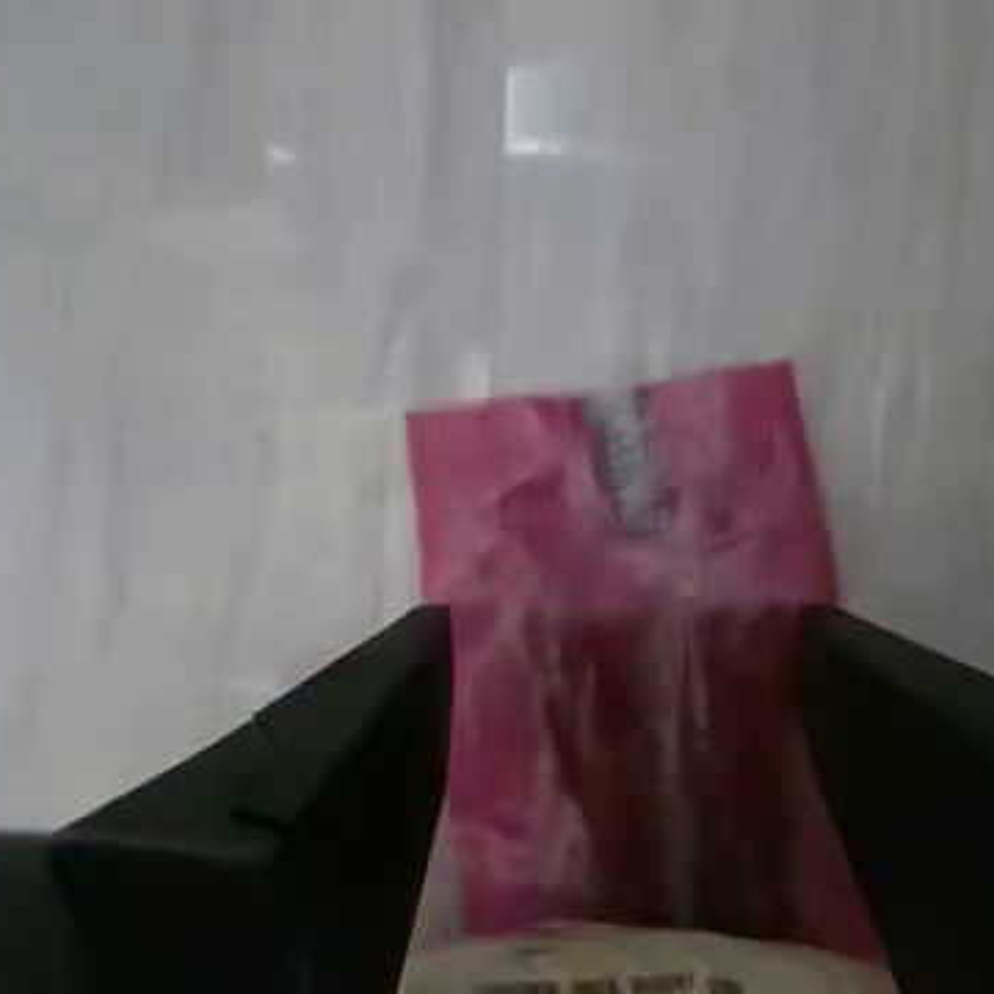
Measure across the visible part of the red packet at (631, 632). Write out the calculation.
True span ≈ 6.5 cm
Edge pixels: (603, 394), (667, 926)
Span in the image = √((667 - 603)² + (926 - 394)²) = 536 px
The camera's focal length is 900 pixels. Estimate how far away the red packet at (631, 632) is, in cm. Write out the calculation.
Depth = focal length × true span / span in the image = 900 × 6.5 / 536 = 10.9 cm
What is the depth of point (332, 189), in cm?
12.2
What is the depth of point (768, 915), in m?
0.105
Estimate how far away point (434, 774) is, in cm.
9.4
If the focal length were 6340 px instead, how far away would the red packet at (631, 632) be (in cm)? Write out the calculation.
Depth = focal length × true span / span in the image = 6340 × 6.5 / 536 = 76.9 cm
